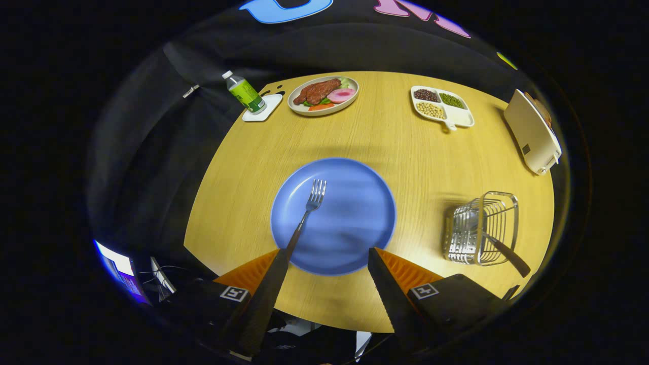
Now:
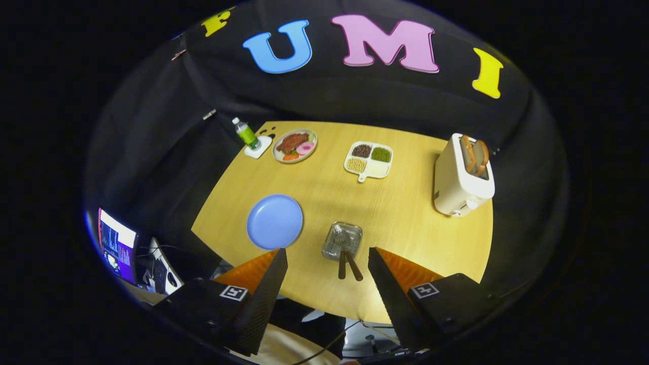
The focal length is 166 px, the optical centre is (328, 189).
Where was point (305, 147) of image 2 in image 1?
[341, 94]
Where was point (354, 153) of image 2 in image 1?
[418, 97]
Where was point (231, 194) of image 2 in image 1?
[230, 179]
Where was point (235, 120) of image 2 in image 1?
[227, 74]
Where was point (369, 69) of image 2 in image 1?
[405, 20]
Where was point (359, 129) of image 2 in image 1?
[404, 76]
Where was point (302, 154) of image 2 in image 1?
[339, 101]
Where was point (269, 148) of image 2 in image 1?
[281, 105]
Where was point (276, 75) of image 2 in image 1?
[281, 25]
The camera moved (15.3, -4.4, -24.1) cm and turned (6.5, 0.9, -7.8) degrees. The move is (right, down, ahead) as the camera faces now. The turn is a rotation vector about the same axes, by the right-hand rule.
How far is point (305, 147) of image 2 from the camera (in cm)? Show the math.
Match in image 1: (341, 94)
Lens distortion: too large to triangulate
Depth by eye ~ 63.5 cm
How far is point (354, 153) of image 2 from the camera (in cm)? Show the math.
Match in image 1: (418, 97)
Lens distortion: too large to triangulate
Depth by eye ~ 56.9 cm
